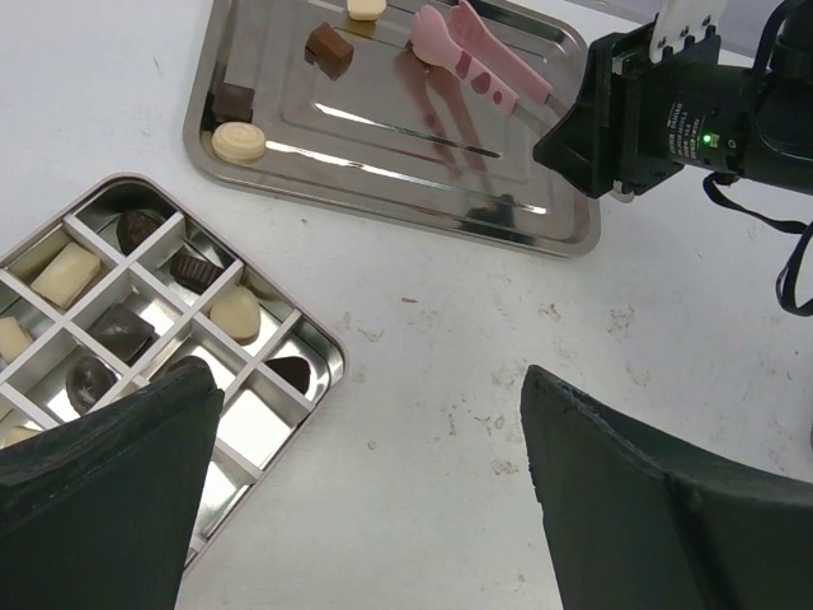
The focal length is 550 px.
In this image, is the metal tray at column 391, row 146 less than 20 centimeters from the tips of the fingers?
no
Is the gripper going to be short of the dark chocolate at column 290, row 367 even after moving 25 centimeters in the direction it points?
no
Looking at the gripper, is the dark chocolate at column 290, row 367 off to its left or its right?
left
